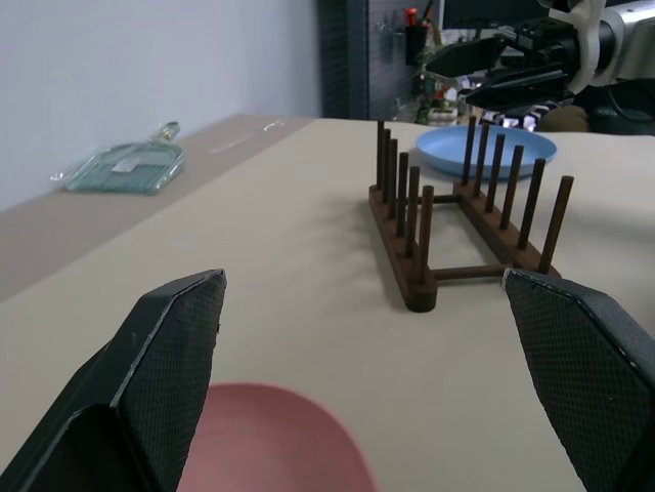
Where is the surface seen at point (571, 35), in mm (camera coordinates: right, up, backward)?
(196, 171, -322)

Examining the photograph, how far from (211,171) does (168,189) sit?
0.250 feet

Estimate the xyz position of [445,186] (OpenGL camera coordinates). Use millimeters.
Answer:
(148, 77, -509)

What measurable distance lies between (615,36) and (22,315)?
52.2 cm

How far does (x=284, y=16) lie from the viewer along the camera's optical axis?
1001mm

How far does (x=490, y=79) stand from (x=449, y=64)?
71mm

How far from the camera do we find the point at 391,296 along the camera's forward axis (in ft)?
1.032

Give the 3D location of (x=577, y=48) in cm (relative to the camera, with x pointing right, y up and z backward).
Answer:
(20.0, 16.0, -32.0)

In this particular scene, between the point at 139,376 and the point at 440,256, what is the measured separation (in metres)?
0.330

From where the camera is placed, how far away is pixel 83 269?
1.219 feet

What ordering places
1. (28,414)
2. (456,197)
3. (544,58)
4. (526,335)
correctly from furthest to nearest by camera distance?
(456,197) → (544,58) → (28,414) → (526,335)

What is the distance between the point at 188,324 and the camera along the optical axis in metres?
0.079

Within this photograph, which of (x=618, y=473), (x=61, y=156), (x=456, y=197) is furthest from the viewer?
(x=61, y=156)

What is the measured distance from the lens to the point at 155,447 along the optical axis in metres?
0.065

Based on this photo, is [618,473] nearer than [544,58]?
Yes

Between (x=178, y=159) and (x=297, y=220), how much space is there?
0.864 feet

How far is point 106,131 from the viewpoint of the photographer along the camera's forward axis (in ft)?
2.021

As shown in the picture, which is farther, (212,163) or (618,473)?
(212,163)

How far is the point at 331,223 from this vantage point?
16.69 inches

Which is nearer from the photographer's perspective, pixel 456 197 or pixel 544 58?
pixel 544 58

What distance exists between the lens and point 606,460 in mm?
66

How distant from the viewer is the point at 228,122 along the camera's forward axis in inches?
32.92

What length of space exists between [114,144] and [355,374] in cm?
57.5
